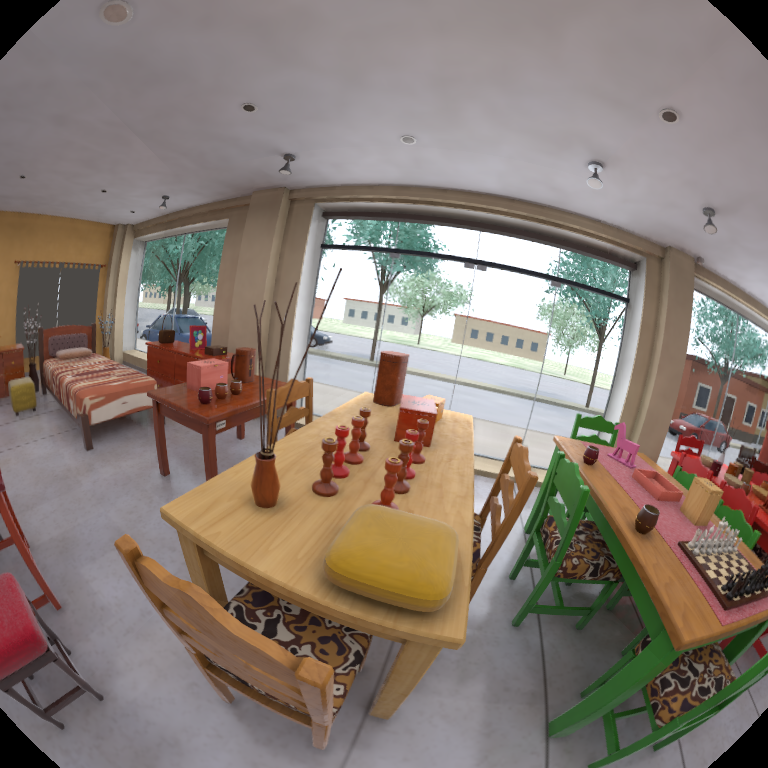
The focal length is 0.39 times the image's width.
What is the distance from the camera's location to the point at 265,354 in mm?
3006

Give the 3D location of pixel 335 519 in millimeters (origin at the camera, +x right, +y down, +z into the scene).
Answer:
(-124, 347, 715)

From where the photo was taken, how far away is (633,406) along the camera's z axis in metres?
2.10

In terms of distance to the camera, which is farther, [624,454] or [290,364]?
[290,364]

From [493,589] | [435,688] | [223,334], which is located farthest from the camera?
[223,334]

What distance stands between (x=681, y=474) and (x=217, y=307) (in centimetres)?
453.5

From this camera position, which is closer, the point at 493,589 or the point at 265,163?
the point at 493,589

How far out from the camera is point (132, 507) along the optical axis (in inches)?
50.07

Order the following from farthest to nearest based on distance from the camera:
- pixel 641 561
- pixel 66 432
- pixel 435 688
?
pixel 66 432, pixel 435 688, pixel 641 561

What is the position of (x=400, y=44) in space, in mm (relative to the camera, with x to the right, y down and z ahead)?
(70, -1440, 692)

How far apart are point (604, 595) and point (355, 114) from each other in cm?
285.4

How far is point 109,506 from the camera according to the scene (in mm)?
1184

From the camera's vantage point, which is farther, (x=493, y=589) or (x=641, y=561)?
(x=493, y=589)

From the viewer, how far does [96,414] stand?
164.9 centimetres

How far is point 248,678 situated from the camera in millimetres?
328

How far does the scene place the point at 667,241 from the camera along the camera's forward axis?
5.224 ft

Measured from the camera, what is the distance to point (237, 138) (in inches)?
59.85

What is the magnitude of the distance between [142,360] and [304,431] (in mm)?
4383

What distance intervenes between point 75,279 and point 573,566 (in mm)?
6478

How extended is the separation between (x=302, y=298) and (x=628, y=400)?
3.31m

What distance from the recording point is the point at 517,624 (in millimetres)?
1005

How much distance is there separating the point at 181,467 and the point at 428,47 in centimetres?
289.7

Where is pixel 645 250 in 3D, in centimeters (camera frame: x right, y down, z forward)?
(234.0, -119.5, 180.0)
